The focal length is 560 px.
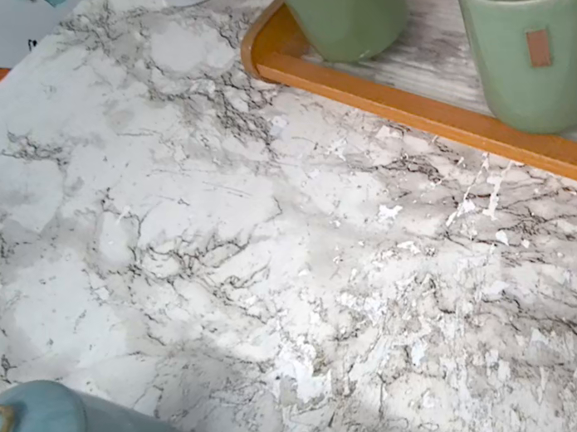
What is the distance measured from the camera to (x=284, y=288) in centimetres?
33.7

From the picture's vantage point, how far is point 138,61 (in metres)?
0.55

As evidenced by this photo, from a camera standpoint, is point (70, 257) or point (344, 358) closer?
point (344, 358)

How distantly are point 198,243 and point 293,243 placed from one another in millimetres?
71

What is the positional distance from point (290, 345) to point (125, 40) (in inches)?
14.53

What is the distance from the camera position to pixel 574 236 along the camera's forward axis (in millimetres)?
256

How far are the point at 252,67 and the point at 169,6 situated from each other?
0.20 meters

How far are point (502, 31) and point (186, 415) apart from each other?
24.5 cm

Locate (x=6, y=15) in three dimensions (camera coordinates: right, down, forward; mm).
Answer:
(-279, -200, 708)

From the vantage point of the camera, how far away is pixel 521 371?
9.42 inches

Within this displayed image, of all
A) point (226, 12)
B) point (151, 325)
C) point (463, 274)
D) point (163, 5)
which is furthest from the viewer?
point (163, 5)

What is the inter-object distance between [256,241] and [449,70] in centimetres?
16.0

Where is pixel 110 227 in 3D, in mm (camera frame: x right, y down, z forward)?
(-112, 7, 442)

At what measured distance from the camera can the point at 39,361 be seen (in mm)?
406

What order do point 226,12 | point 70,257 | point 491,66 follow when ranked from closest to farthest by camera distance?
1. point 491,66
2. point 70,257
3. point 226,12

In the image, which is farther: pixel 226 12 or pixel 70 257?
pixel 226 12

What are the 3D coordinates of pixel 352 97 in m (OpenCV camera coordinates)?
(0.042, -0.070, 0.355)

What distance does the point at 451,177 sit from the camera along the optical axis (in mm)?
314

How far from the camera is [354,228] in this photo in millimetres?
332

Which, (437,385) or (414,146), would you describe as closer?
(437,385)

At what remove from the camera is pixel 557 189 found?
0.898ft

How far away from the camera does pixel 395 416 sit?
0.26 m

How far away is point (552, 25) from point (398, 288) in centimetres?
14.8
